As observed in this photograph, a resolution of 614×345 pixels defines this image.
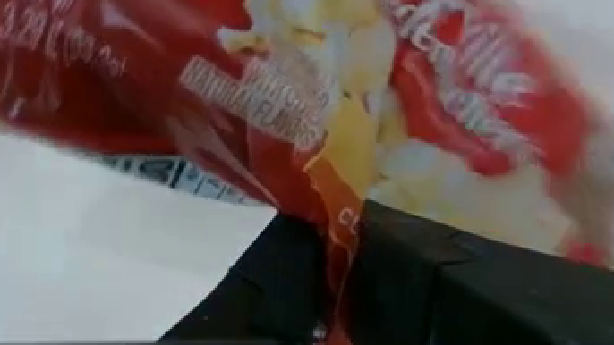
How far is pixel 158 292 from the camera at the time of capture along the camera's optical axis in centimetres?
21.0

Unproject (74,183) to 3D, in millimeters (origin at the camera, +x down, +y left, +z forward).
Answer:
(4, 91, 223)

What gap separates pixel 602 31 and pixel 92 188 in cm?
18.6

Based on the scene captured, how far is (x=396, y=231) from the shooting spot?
3.10 inches

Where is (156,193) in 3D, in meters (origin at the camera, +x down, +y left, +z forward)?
(0.008, 0.056, 0.213)

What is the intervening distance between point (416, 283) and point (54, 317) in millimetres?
191

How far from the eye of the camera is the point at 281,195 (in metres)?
0.098

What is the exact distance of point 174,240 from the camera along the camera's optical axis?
8.26 inches

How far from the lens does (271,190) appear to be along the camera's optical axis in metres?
0.099

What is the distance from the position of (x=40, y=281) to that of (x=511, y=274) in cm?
20.7

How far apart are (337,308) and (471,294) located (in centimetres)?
3.8

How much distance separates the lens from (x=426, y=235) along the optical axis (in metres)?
0.078

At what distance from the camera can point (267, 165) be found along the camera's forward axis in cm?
9.9

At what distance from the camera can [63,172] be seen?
224mm

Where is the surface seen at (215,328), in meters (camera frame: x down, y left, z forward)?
(0.016, 0.010, 0.062)

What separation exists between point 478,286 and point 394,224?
0.026m

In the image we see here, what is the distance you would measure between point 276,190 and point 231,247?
11.0 centimetres

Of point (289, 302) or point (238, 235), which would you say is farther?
point (238, 235)

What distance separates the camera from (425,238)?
3.03 inches
